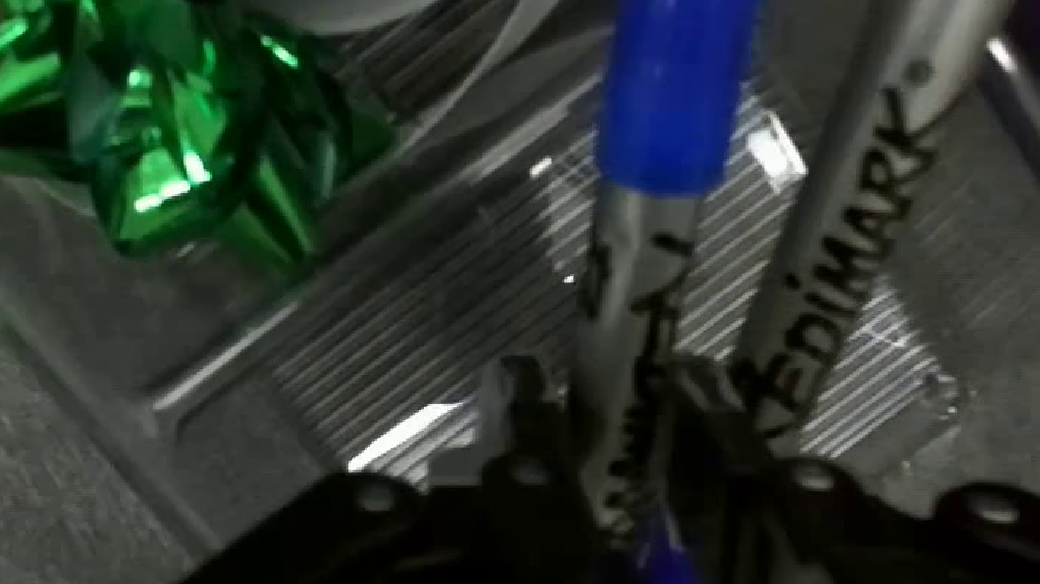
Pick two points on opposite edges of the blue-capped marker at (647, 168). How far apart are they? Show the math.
Real size ≈ 1.5 cm
Endpoints: (597, 160), (720, 180)
Size in pixels = √((720 - 597)² + (180 - 160)²) = 125 px
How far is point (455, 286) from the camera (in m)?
0.201
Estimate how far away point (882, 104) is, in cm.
13.1
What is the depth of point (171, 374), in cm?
19.9
